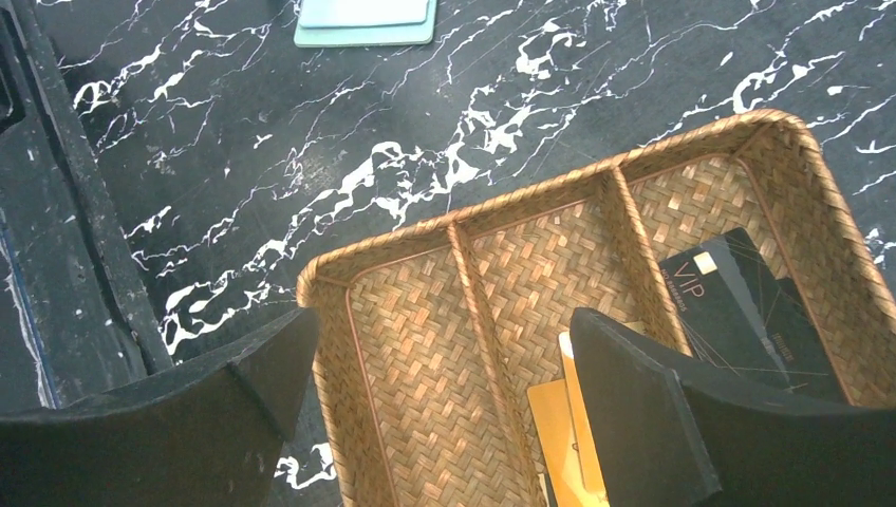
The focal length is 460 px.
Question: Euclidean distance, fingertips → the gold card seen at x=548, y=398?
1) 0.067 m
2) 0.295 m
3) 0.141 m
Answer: 3)

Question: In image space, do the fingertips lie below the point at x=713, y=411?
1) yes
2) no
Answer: 2)

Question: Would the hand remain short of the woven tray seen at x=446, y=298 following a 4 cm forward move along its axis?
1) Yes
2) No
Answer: 1)

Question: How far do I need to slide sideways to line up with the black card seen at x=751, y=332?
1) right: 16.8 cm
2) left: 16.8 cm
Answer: 1)

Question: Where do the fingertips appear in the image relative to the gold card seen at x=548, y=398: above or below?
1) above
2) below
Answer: 1)

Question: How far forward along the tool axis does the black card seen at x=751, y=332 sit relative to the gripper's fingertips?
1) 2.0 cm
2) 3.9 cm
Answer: 2)

